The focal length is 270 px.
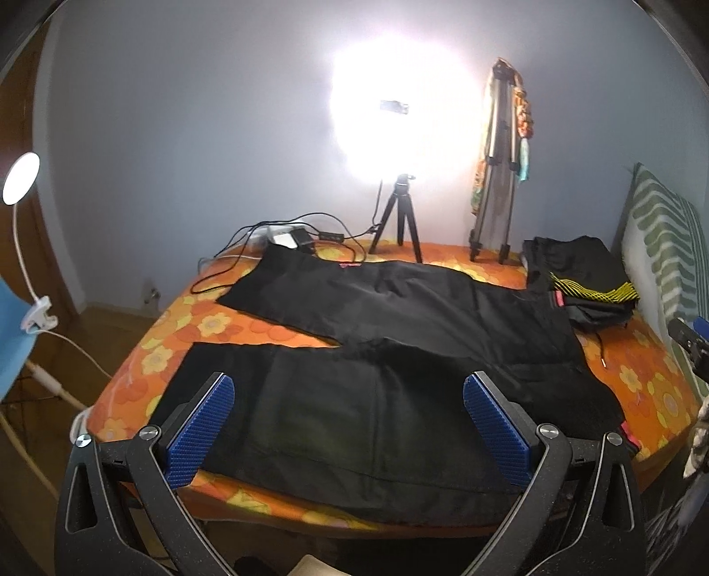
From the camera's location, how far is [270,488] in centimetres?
20.4

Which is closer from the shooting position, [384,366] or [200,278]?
[384,366]

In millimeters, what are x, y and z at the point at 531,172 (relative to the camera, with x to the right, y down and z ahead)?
(476, -310, 543)

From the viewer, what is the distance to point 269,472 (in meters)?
0.219

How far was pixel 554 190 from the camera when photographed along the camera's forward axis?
554 mm

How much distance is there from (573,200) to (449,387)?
2.297ft

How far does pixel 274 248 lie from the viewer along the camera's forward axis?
1.952 ft

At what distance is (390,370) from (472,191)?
0.511 meters

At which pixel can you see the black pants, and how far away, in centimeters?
[399, 354], 32.8 centimeters

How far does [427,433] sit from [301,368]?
17.6cm

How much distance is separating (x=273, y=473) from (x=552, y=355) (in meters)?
0.408

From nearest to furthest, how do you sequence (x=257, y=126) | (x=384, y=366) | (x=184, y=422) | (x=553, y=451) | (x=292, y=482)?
(x=553, y=451) < (x=184, y=422) < (x=292, y=482) < (x=384, y=366) < (x=257, y=126)

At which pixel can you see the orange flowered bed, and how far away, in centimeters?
(182, 347), 37.9 centimeters

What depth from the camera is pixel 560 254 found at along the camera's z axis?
0.482 meters

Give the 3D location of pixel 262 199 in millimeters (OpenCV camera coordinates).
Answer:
(-231, -247, 679)

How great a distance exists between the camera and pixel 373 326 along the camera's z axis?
0.406 meters

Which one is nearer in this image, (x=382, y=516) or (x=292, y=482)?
(x=382, y=516)

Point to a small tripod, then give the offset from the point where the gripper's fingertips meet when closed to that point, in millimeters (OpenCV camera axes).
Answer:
(402,189), offset (112, -248, 404)

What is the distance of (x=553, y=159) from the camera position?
1.665ft

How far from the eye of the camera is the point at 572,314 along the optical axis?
15.01 inches
